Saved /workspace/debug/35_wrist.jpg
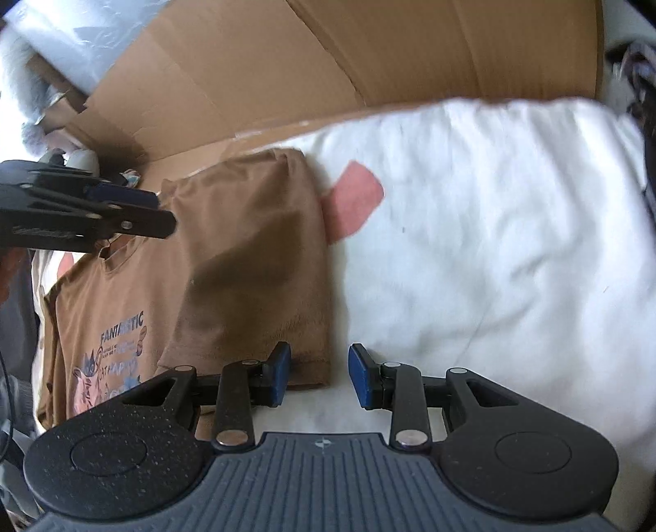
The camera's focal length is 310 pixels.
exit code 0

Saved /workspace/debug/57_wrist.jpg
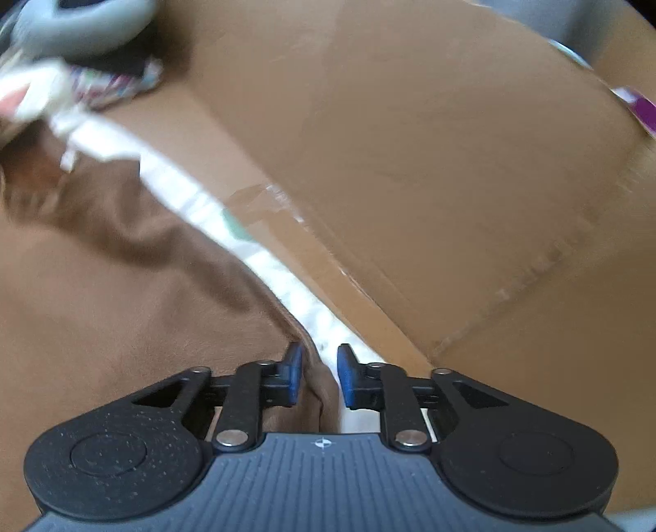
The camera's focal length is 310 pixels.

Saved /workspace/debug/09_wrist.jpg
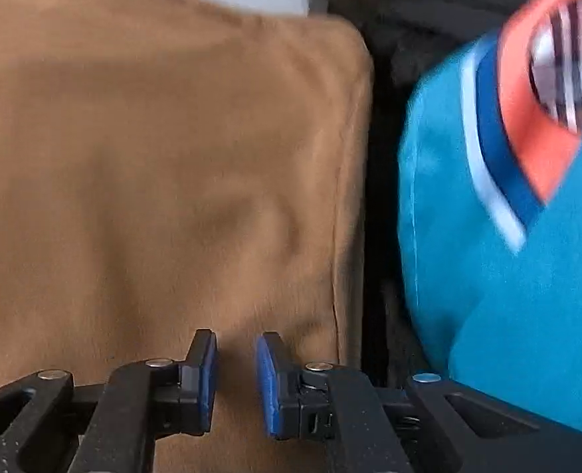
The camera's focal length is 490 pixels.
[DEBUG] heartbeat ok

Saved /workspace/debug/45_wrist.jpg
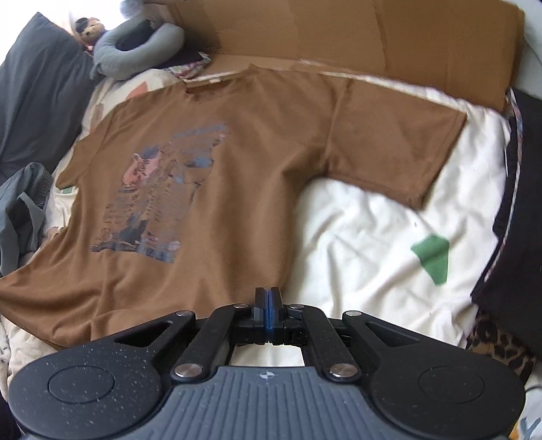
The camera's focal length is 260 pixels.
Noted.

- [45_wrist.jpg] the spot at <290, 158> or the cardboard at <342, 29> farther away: the cardboard at <342, 29>
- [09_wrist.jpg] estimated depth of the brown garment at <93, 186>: 18.5 centimetres
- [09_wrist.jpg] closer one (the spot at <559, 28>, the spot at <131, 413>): the spot at <131, 413>
